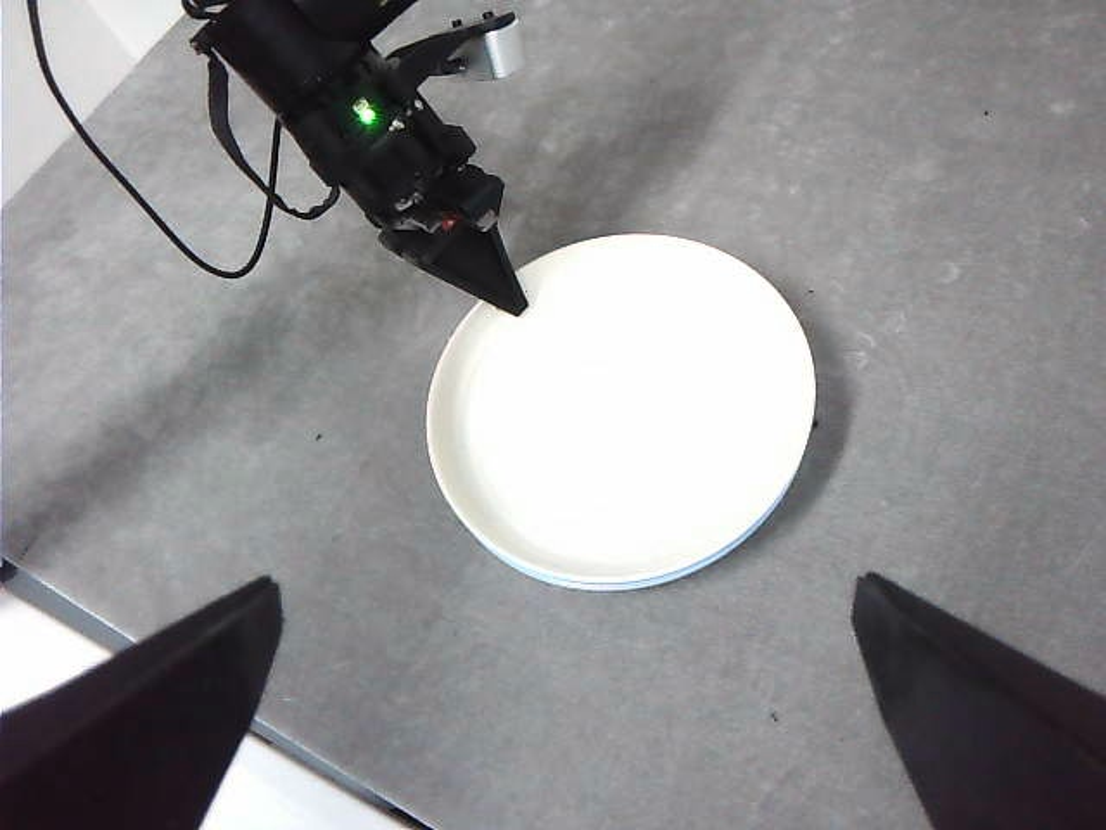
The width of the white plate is 202 mm.
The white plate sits 432 mm from the camera.
